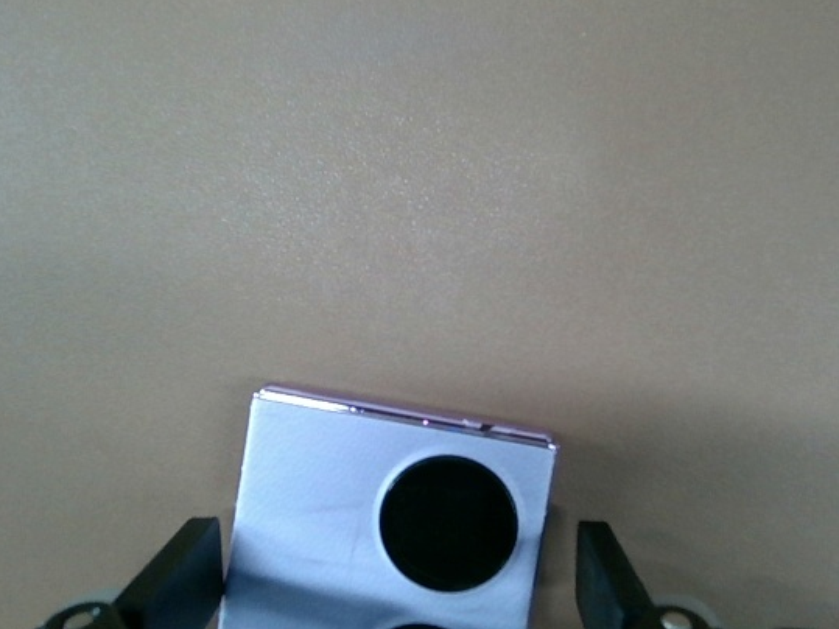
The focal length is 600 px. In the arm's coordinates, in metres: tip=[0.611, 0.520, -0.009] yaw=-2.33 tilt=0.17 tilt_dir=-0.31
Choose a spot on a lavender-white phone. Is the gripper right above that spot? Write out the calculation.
Lavender-white phone: pixel (389, 539)
Where the gripper would land: (406, 536)
Error right in the picture ≈ -0.001 m
Error up in the picture ≈ 0.006 m
Picture right, in the arm's axes = (cos(yaw), sin(yaw)) = (cos(-2.33), sin(-2.33)) = (-0.688, -0.725)
Picture up, in the arm's axes = (-sin(yaw), cos(yaw)) = (0.725, -0.688)
Move = error right × picture right + error up × picture up = -0.001 × (-0.688, -0.725) + 0.006 × (0.725, -0.688) = (0.005, -0.003) m
Goal = tip + move = (0.611, 0.520) + (0.005, -0.003) = (0.616, 0.517) m
Distance to move = √(0.005² + (-0.003)²) = 0.006 m
Lined up (within 0.02 m)? 0.006 < 0.02, so yes
